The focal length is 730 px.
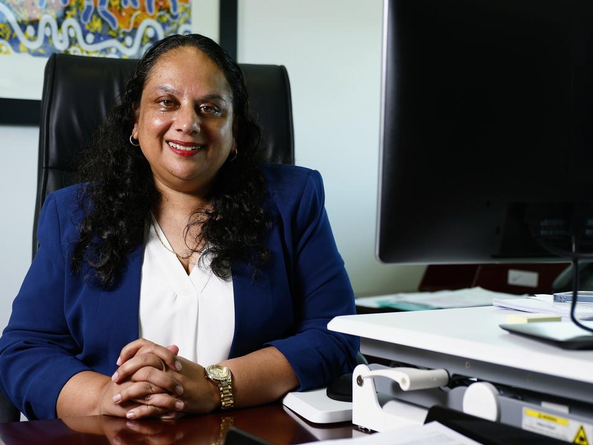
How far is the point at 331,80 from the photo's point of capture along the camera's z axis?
242 centimetres

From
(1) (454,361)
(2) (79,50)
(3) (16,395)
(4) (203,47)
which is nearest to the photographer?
(1) (454,361)

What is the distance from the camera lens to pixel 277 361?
118cm

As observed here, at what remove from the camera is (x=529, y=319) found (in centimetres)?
84

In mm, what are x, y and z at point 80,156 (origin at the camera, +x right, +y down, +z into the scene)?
(-473, -145, 1586)

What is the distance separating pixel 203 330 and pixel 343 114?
4.32 ft

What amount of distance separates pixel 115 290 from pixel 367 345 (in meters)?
0.57

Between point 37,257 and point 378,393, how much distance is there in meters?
0.77

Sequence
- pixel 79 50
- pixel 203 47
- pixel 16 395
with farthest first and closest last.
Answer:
pixel 79 50 > pixel 203 47 > pixel 16 395

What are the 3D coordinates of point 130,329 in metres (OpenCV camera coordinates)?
(-0.29, 0.18, 1.24)

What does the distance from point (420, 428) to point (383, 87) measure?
0.35 meters

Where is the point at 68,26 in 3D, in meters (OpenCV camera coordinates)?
(-0.64, -0.55, 2.02)

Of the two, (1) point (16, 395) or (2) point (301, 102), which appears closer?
(1) point (16, 395)

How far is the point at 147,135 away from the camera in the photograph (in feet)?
4.60

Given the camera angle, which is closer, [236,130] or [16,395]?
[16,395]

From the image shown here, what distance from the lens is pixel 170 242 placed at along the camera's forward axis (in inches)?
54.6

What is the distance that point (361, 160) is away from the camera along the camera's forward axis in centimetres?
249

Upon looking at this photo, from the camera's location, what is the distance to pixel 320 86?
7.88ft

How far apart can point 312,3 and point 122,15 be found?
2.10 ft

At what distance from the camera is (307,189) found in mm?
1442

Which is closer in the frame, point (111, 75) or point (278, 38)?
point (111, 75)

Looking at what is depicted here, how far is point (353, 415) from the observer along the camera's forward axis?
880mm

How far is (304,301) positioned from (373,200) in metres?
1.21
